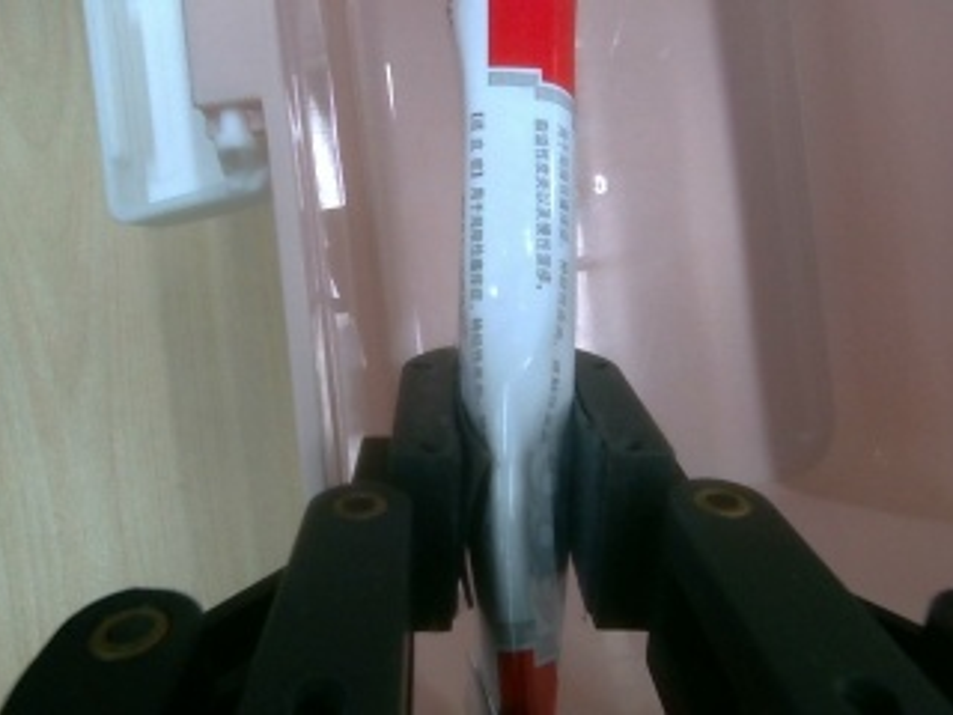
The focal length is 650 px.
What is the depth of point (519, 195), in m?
0.071
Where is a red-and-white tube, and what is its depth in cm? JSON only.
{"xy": [513, 34], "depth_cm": 6.9}
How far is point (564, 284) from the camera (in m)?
0.078
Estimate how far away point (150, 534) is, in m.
0.202
